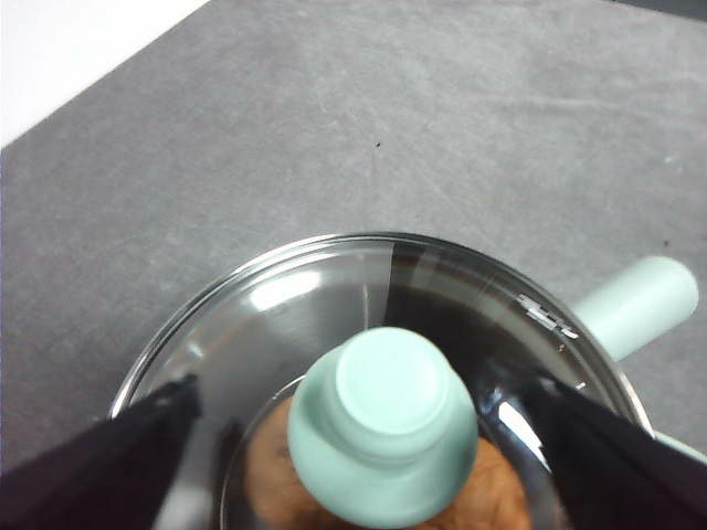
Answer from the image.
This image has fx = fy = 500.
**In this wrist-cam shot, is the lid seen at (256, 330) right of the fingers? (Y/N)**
N

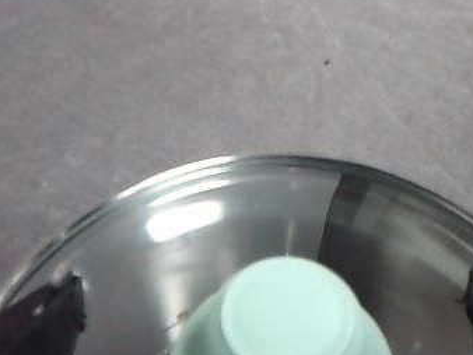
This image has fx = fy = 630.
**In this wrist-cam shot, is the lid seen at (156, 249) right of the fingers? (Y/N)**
N

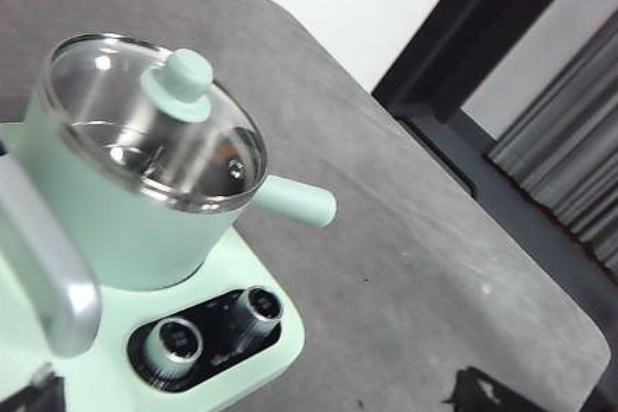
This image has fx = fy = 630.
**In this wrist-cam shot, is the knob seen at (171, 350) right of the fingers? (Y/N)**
N

